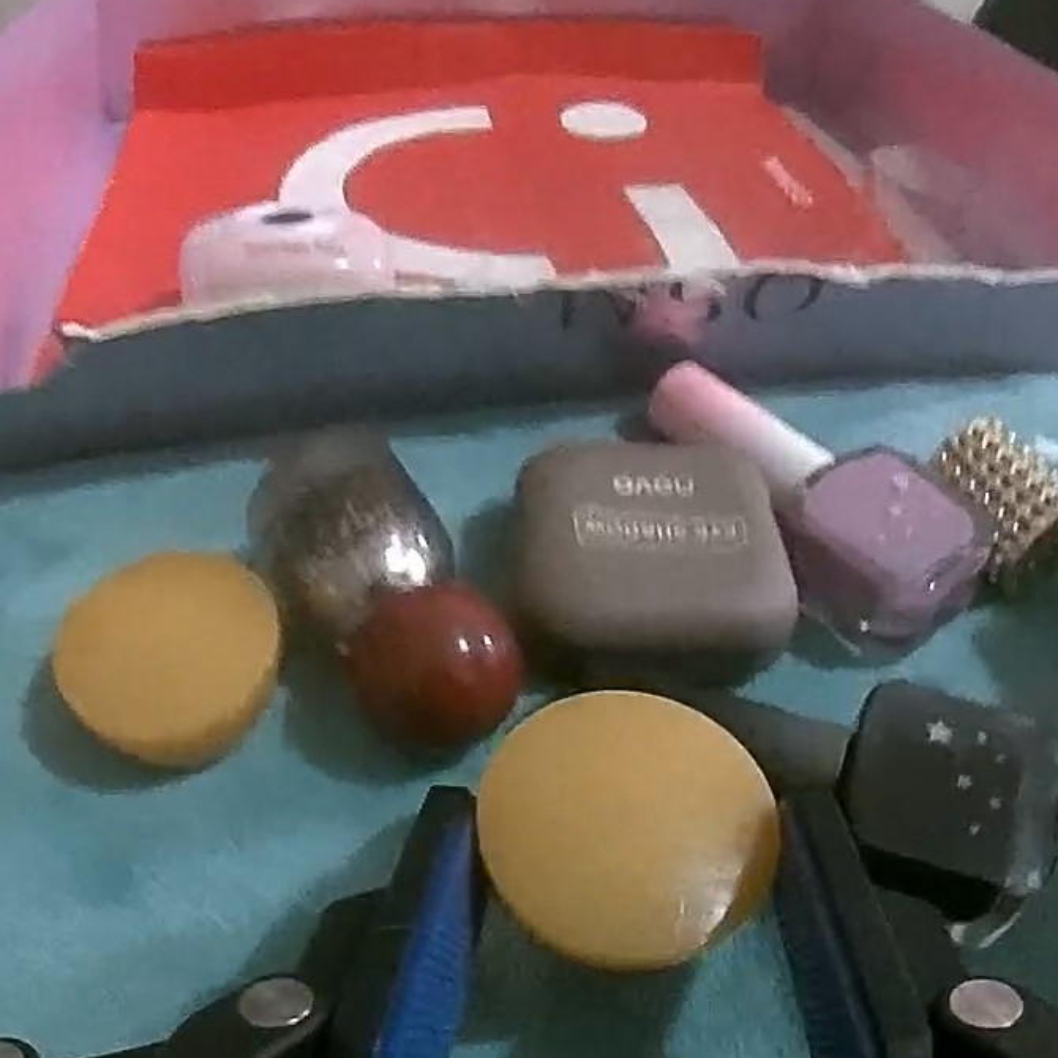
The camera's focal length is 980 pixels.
Comparing the yellow disc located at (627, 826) and the red ball, the physically smaller object is the red ball.
The horizontal direction the red ball must move in the image to reach the grey eye shadow case located at (652, 555) is right.
Carrying the yellow disc to the red ball means a horizontal move to the left in the frame.
Which way the yellow disc moves to reach the gold studded cylinder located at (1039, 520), left or right in the image: right.
toward the gold studded cylinder, the camera-relative depth direction for the yellow disc: farther
Considering only the image's vertical axis, the way the red ball lies from the yellow disc is up.
